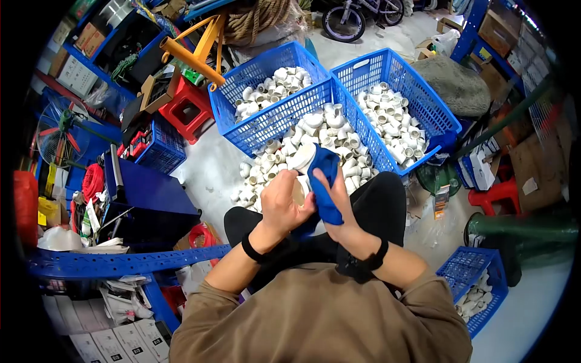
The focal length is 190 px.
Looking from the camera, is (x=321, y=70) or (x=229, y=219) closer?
(x=229, y=219)

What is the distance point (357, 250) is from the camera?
0.30 meters

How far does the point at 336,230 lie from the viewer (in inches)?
11.70

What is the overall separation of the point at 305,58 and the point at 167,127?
1.29 metres

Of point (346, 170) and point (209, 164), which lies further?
point (209, 164)

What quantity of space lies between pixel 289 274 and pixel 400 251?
260mm

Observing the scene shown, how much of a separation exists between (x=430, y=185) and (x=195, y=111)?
89.10 inches

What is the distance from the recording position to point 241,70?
110.5cm

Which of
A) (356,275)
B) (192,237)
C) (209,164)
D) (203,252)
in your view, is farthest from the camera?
(209,164)

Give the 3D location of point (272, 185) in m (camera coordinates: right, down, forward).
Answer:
(-0.048, 0.012, 0.319)

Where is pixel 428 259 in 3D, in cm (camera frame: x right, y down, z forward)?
(89.7, 56.5, 98.7)

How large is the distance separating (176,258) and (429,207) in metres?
1.52

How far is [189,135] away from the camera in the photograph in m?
1.42

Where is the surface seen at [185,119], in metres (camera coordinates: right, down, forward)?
(-1.213, -0.635, 1.629)

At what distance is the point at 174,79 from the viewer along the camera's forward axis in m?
1.02

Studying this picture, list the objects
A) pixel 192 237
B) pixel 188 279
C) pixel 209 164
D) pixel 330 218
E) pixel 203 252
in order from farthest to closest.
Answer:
pixel 209 164, pixel 192 237, pixel 203 252, pixel 188 279, pixel 330 218

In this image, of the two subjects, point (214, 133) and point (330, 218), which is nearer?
point (330, 218)

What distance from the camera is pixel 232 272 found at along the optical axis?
33.6 cm

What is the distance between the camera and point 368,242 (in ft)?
0.99

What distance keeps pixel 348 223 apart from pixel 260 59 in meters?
1.26

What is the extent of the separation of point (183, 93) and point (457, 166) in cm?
215.1

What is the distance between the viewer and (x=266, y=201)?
1.053ft

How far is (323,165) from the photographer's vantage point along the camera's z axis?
32.0 cm
